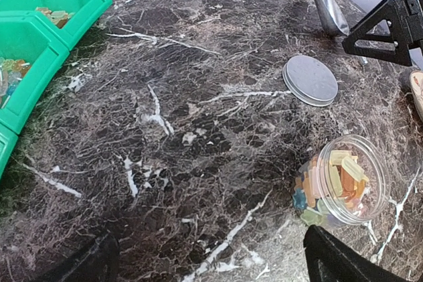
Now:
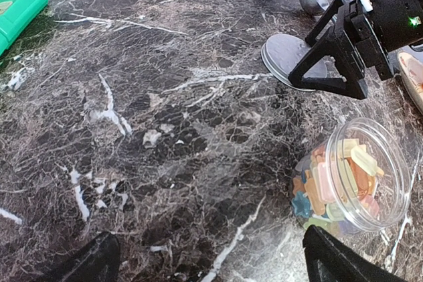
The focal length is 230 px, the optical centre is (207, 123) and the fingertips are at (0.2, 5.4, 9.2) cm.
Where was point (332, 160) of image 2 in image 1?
[323, 165]
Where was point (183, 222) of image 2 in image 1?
[207, 202]
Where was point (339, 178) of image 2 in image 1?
[325, 179]
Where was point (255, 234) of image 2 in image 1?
[261, 217]
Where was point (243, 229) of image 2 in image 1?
[252, 212]
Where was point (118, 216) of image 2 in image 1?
[159, 194]
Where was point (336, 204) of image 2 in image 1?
[322, 199]
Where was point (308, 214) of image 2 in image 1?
[304, 206]
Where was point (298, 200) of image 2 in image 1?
[297, 195]
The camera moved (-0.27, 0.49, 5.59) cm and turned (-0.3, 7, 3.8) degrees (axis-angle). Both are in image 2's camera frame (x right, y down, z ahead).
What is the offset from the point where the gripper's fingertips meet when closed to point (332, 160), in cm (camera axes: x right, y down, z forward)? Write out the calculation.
In image 1: (323, 165)
Lens distortion: large, but it has little effect on this depth
Corrected for the turn = (323, 165) rotated by (0.3, -7, -3.8) degrees = (292, 155)
Shift in x = 292 − 332 = -40 px
Pixels from centre = 292 − 207 = 85 px
Depth = (focal length × move right − pixels from centre × move ahead) ÷ shift = (230 × (-0.27) − 85 × 5.59) ÷ (-40) = (-62.1 − 475.15) ÷ (-40) = -537.25 ÷ (-40) = 13.4 cm
Right of the camera ≈ 8.2 cm
Down from the camera ≈ 2.4 cm
From the fingertips = (right, down, depth) − fingertips = (8.2, 2.4, 13.4) − (0.2, 5.4, 9.2) = (8.0, -3.0, 4.2) cm
Is that point where the fingertips would close? no
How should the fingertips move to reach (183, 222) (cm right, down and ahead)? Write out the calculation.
In image 1: (207, 202)
Lens distortion: too large to triangulate
Estimated depth ≈ 14.7 cm
Right of the camera ≈ -1.6 cm
Down from the camera ≈ 6.7 cm
From the fingertips = (right, down, depth) − fingertips = (-1.6, 6.7, 14.7) − (0.2, 5.4, 9.2) = (-1.8, 1.3, 5.5) cm
Is that point where the fingertips would close? no
